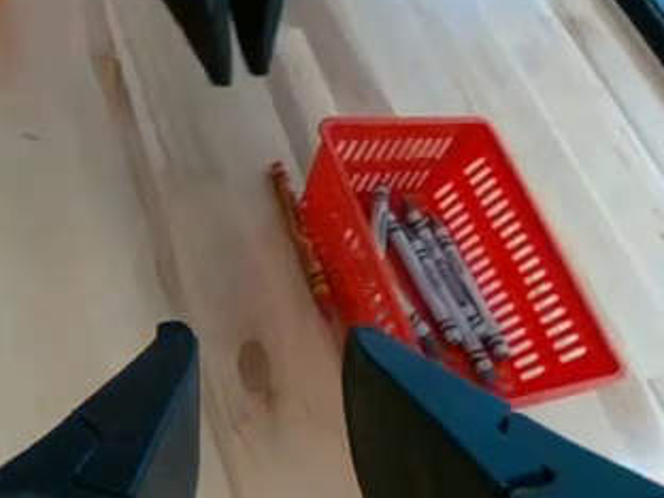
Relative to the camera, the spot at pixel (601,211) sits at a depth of 50.4 centimetres.
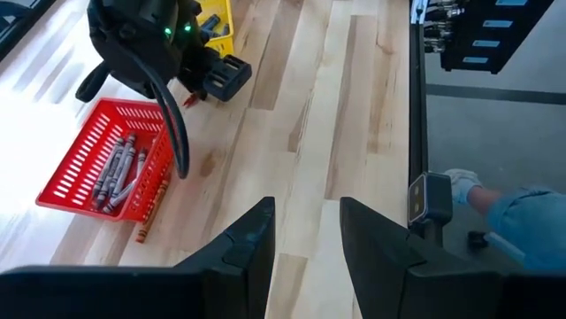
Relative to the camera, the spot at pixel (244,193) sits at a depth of 35.4 centimetres.
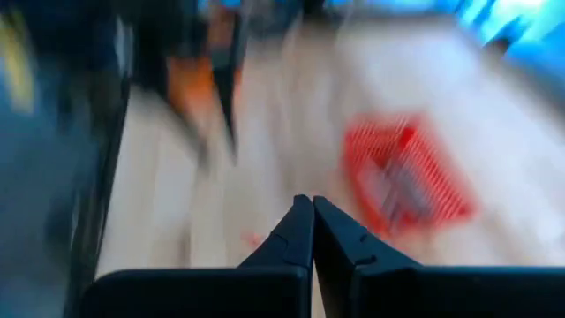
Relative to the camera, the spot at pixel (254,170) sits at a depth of 36.9 centimetres.
